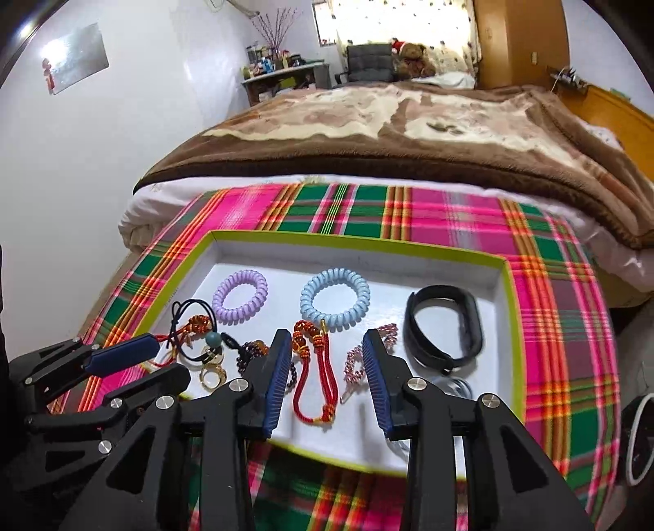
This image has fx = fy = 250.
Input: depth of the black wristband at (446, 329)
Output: 16.2 centimeters.
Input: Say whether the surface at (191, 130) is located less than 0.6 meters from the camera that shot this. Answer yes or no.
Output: No.
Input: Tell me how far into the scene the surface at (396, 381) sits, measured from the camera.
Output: 7.9 centimeters.
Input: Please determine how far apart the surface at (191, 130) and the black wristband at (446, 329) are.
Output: 196.0 centimeters.
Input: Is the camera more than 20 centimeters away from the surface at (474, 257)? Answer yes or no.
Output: No.
